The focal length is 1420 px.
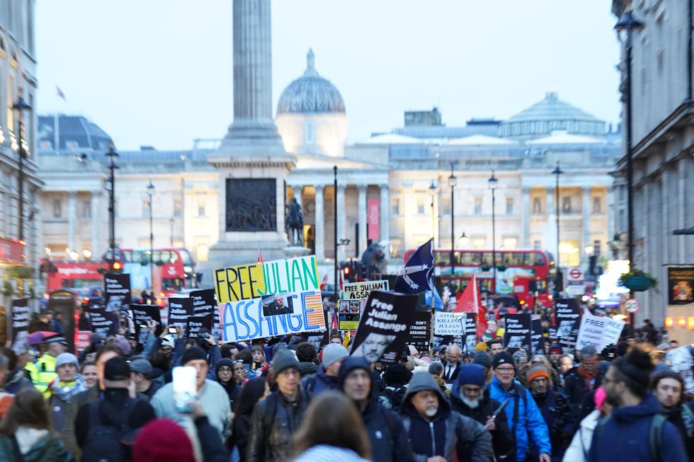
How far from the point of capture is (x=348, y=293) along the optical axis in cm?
2067

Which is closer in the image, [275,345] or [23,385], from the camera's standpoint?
[23,385]

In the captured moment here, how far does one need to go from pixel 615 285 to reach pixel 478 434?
111 ft

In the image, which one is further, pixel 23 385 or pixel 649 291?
pixel 649 291

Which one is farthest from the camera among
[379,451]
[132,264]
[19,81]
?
[132,264]

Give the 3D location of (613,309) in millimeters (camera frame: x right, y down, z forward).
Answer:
(8628, 2544, 45938)

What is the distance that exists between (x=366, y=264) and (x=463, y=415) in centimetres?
4730

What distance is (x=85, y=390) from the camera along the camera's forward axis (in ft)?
35.9

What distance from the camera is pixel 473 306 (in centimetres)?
2284

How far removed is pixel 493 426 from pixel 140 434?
173 inches

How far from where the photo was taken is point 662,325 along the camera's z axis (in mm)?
39062

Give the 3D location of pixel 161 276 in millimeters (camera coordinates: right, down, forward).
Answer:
(-9101, 2254, 69500)

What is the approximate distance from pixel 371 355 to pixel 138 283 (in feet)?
191

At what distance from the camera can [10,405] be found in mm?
7988

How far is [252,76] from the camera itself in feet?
169

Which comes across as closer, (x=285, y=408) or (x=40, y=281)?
(x=285, y=408)

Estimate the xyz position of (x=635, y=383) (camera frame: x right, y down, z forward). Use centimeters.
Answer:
(159, 84, 780)

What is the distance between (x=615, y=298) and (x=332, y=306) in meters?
10.1

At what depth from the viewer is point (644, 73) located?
44.1 meters

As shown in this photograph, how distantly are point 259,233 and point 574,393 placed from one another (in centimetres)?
3819

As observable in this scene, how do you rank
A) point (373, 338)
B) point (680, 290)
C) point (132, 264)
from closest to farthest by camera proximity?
point (373, 338) → point (680, 290) → point (132, 264)

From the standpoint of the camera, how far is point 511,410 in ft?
35.2

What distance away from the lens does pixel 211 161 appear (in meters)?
51.0
